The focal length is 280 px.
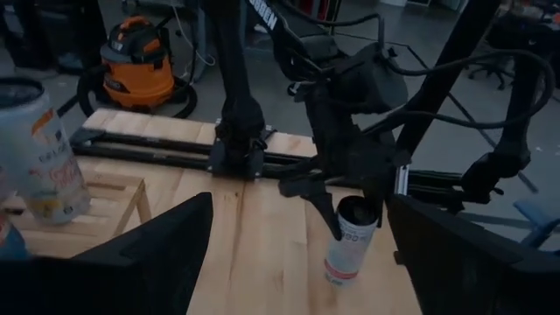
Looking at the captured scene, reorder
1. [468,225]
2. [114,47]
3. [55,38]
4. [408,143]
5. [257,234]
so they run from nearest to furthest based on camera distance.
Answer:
[468,225] → [257,234] → [408,143] → [114,47] → [55,38]

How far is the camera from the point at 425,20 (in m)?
5.59

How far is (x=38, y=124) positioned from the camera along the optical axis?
9.79 inches

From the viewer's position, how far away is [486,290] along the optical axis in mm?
65

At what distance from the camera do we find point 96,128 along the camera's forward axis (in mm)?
679

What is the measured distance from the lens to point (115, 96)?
207.8 centimetres

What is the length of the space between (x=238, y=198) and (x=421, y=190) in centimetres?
44.9

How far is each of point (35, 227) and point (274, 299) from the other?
340 mm

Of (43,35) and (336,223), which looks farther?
(43,35)

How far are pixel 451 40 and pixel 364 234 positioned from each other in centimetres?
36.4

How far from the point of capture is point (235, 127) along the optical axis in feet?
1.87

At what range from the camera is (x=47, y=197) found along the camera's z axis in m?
0.29

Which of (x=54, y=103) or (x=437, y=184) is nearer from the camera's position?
(x=437, y=184)

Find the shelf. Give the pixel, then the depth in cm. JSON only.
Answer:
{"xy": [112, 194], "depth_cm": 36.8}

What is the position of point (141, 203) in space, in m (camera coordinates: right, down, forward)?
(-0.205, 0.063, 0.411)

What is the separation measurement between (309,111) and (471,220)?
2051mm

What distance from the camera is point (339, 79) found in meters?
0.34

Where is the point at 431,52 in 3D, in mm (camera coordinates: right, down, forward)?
(2338, -1677, 4385)
